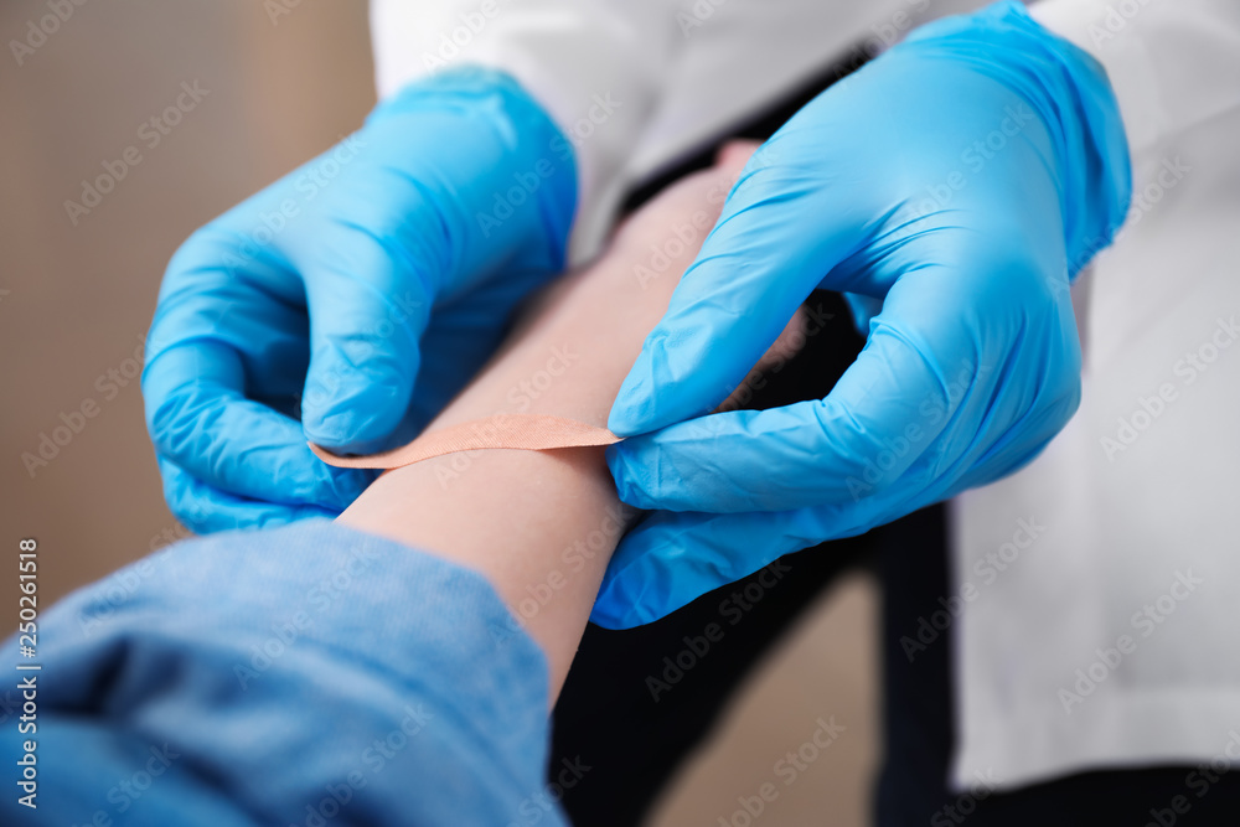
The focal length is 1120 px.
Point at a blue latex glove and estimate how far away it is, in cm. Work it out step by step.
Location: (351, 299)
Edge pixels: (165, 492), (537, 106)
Size in pixels = sqrt((537 - 165)**2 + (492 - 106)**2) = 536 px
Physical size ~ 14.5 cm
Distance = focal length * physical size / size in pixels = 1120 * 14.5 / 536 = 30.3 cm
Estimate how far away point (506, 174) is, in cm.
31.8
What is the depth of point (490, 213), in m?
0.314
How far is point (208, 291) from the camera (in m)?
0.301
